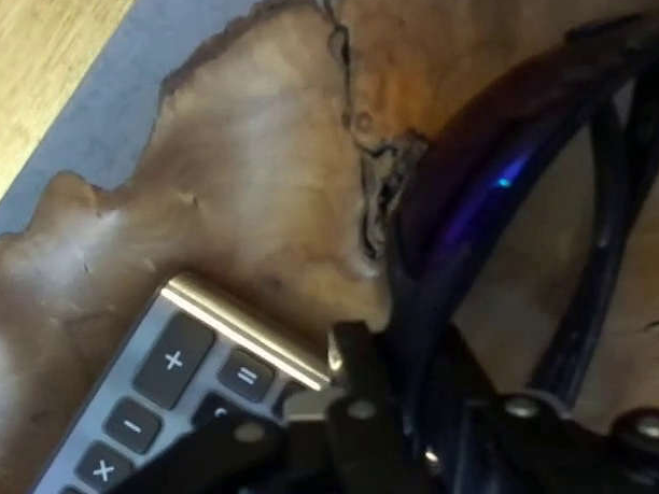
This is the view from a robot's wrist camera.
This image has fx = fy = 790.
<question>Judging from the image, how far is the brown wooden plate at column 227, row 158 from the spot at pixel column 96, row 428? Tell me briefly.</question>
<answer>Around 8.1 cm.</answer>
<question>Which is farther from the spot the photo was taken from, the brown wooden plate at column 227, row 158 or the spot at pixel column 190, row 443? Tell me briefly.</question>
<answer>That would be the brown wooden plate at column 227, row 158.</answer>
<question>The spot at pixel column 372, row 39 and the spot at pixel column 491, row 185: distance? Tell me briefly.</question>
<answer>~5.4 cm</answer>
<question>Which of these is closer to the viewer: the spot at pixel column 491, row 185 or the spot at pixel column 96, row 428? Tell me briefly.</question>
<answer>The spot at pixel column 491, row 185, it seems.</answer>
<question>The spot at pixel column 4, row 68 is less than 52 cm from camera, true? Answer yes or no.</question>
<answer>No.</answer>
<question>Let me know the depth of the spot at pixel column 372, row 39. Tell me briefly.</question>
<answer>It's 18.6 cm away.</answer>
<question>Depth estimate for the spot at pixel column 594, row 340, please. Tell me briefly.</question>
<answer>Somewhere near 18.7 cm.</answer>
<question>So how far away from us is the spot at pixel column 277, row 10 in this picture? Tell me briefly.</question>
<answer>Around 18.8 cm.</answer>
